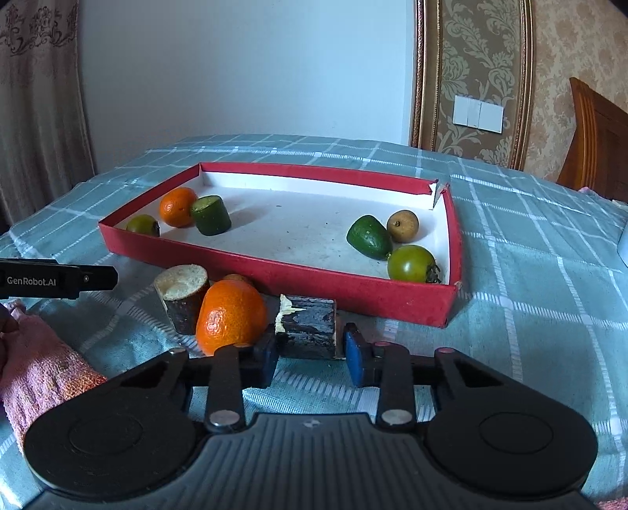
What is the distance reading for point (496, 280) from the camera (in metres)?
0.21

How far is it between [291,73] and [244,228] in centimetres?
73.5

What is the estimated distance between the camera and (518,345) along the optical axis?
6.15 inches

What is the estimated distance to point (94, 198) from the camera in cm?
39.0

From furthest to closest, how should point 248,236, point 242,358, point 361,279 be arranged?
point 248,236, point 361,279, point 242,358

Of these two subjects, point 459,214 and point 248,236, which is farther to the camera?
point 459,214

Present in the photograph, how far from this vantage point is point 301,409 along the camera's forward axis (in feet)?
0.43

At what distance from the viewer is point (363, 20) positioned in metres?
0.65

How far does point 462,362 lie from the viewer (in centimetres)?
7.8

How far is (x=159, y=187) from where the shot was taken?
12.25 inches

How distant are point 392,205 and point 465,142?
0.65m

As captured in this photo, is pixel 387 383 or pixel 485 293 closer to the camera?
pixel 387 383

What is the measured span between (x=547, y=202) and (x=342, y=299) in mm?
446

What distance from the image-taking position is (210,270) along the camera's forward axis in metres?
0.20

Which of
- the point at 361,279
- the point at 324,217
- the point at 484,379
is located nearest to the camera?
the point at 484,379

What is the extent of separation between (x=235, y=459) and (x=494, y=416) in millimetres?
55

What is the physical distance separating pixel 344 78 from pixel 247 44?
0.33 metres

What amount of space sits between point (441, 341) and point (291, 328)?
0.331ft

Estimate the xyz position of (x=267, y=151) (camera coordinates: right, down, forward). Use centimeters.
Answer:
(-8.6, -21.5, 54.2)

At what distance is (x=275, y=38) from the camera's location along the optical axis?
705mm

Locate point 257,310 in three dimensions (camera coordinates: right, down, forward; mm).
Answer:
(-27, 24, 141)

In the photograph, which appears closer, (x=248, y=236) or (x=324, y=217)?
(x=248, y=236)

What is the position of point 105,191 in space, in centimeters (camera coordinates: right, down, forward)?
(-35.9, -12.3, 41.2)
